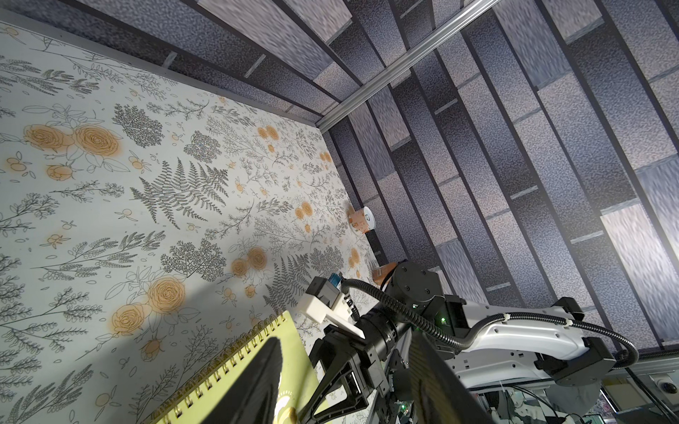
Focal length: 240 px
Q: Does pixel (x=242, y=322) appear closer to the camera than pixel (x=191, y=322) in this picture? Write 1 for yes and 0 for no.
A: 0
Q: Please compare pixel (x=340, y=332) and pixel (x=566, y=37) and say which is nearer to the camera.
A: pixel (x=340, y=332)
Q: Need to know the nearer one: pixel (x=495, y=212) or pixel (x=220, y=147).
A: pixel (x=220, y=147)
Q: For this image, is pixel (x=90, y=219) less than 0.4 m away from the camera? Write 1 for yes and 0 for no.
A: 1
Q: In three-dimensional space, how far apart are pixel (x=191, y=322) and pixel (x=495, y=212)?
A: 0.810 m
